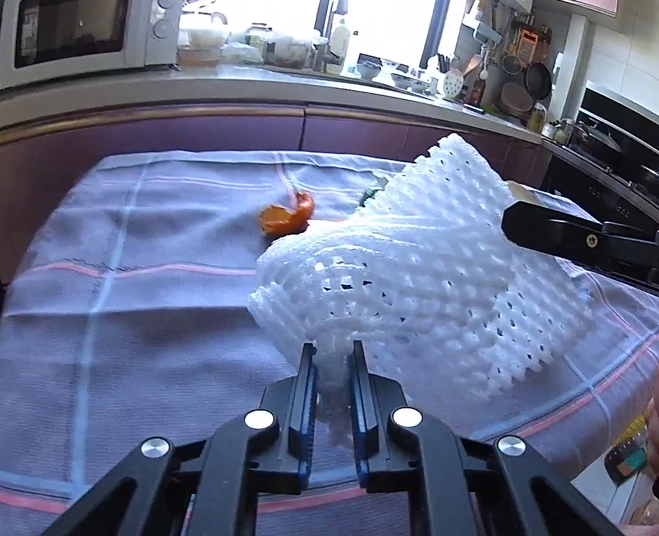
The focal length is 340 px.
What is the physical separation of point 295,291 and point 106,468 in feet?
0.37

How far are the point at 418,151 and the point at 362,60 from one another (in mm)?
633

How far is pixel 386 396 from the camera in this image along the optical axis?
0.287 ft

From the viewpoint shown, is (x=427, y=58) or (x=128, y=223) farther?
(x=427, y=58)

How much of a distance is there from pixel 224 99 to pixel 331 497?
2.181 feet

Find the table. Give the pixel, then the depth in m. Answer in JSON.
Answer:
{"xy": [132, 295], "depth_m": 0.175}

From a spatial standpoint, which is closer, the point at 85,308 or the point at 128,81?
the point at 85,308

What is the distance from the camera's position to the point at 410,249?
0.13 metres

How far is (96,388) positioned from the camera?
0.13 m

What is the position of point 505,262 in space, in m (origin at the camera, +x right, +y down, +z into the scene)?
(0.073, -0.002, 0.128)

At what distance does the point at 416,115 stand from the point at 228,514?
1.01m

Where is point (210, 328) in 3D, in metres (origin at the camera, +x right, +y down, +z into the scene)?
(-0.064, 0.033, 0.175)

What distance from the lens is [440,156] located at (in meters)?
0.14

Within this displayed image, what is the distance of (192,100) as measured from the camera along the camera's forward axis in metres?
0.55

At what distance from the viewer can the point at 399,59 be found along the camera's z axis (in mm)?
1564

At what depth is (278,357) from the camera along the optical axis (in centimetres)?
17.2

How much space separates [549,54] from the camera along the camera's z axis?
1.61 meters

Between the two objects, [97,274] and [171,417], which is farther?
[97,274]
